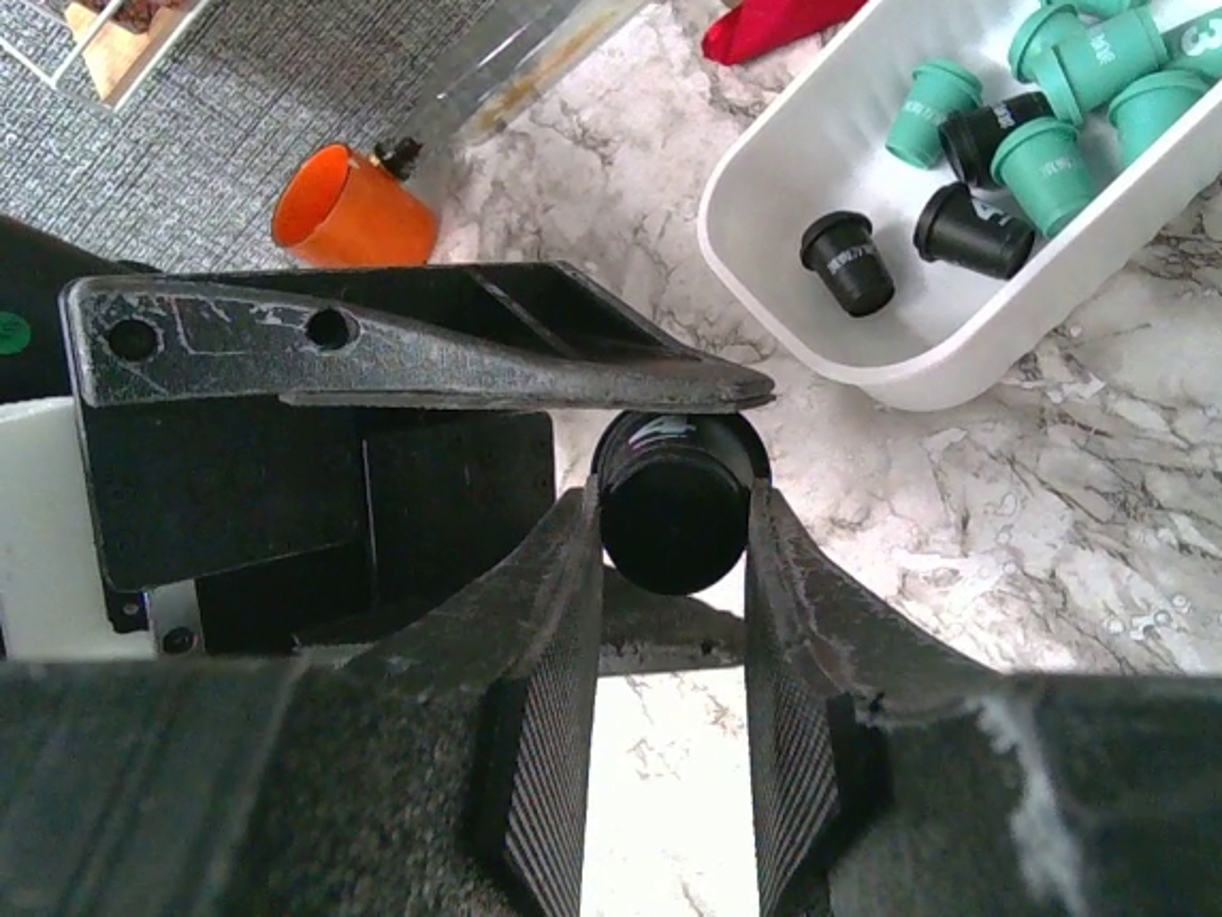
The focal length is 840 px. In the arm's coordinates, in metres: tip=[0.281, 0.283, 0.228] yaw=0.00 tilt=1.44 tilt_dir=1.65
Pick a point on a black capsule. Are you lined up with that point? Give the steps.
Black capsule: pixel (674, 495)
Going straight down, the gripper lands at: (655, 511)
Error right in the image ≈ 0.009 m
Error up in the image ≈ -0.002 m
Image right, in the arm's axes = (cos(yaw), sin(yaw)) = (cos(0.00), sin(0.00)) = (1.000, 0.000)
Image up, in the arm's axes = (-sin(yaw), cos(yaw)) = (0.000, 1.000)
Move = error right · image right + error up · image up = 0.009 · (1.000, 0.000) + (-0.002) · (0.000, 1.000) = (0.009, -0.002) m
New position = tip + move = (0.281, 0.283) + (0.009, -0.002) = (0.290, 0.281) m
Distance to move = √(0.009² + (-0.002)²) = 0.009 m
Lined up (within 0.02 m)? 0.009 < 0.02, so yes
